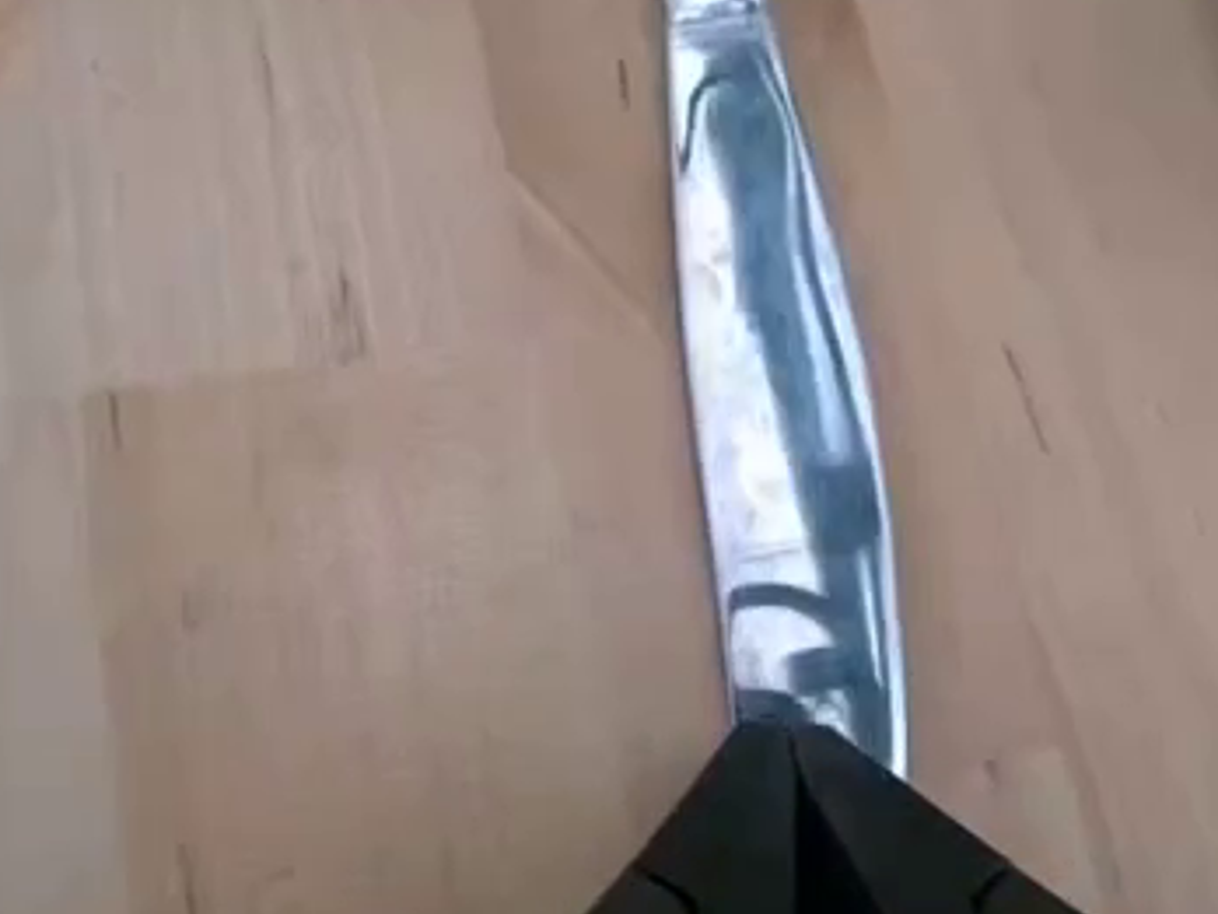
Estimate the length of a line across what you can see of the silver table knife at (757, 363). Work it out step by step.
Actual size: about 1.8 cm
Edge pixels: (690, 373), (859, 350)
Size in the image = sqrt((859 - 690)^2 + (373 - 350)^2) = 171 px
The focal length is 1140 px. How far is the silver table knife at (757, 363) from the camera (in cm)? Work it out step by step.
Distance = focal length * actual size / size in the image = 1140 * 1.8 / 171 = 12.0 cm
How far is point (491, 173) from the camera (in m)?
0.121
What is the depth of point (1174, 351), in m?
0.132
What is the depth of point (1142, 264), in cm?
13.4
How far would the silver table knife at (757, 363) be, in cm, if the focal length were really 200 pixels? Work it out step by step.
Distance = focal length * actual size / size in the image = 200 * 1.8 / 171 = 2.1 cm
